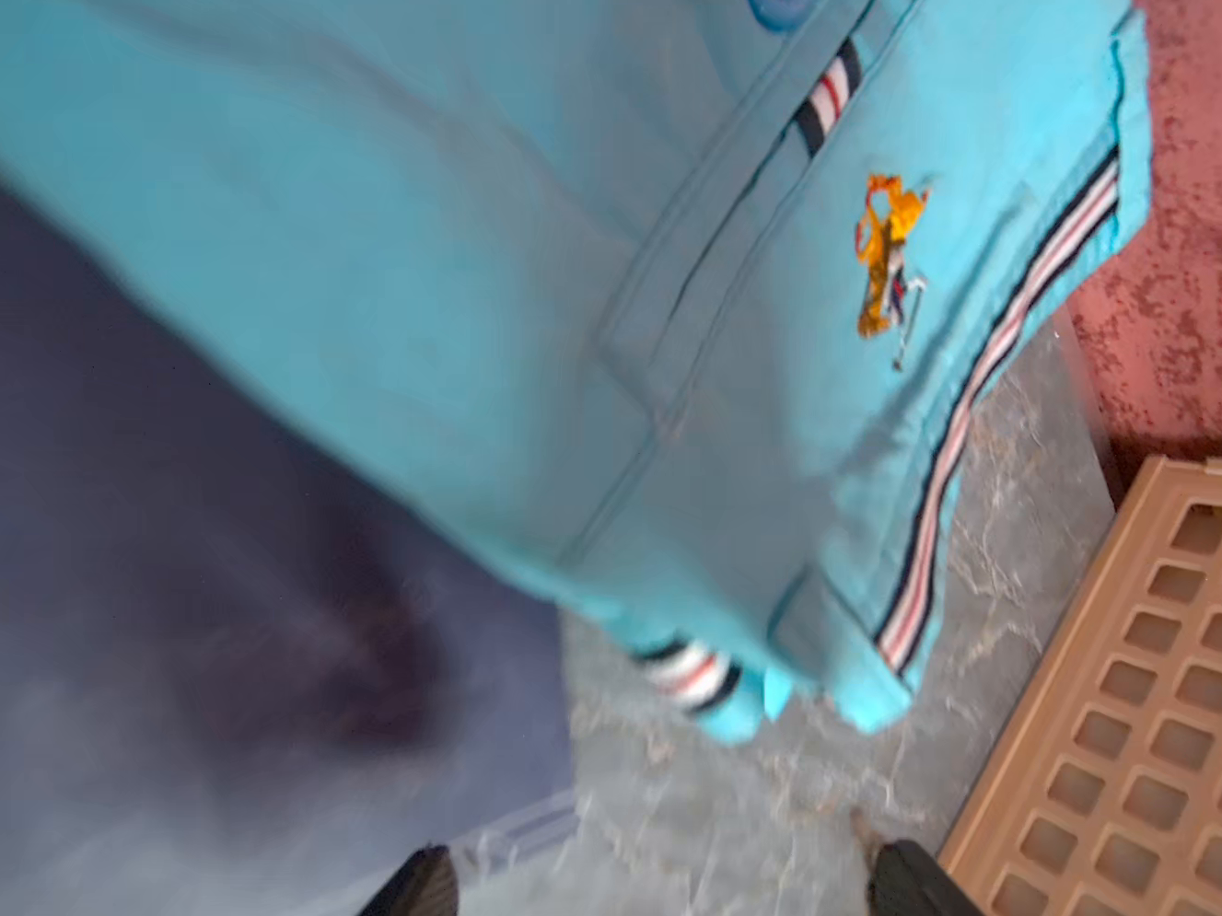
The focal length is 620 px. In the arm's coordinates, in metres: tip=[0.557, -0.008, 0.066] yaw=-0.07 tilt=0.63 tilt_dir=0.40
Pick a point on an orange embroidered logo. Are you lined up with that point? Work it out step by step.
Orange embroidered logo: pixel (889, 252)
Spot straight below the gripper: (566, 754)
Gap right in the picture ≈ 0.068 m
Gap up in the picture ≈ 0.095 m
Picture right, in the arm's axes = (cos(yaw), sin(yaw)) = (cos(-0.07), sin(-0.07)) = (0.998, -0.070)
Picture up, in the arm's axes = (-sin(yaw), cos(yaw)) = (0.070, 0.998)
Move = gap right · picture right + gap up · picture up = 0.068 · (0.998, -0.070) + 0.095 · (0.070, 0.998) = (0.075, 0.090) m
Target = tip + move = (0.557, -0.008) + (0.075, 0.090) = (0.632, 0.082) m
Distance to move = √(0.075² + 0.090²) = 0.117 m
Lined up (within 0.02 m)? 0.117 ≥ 0.02, so no
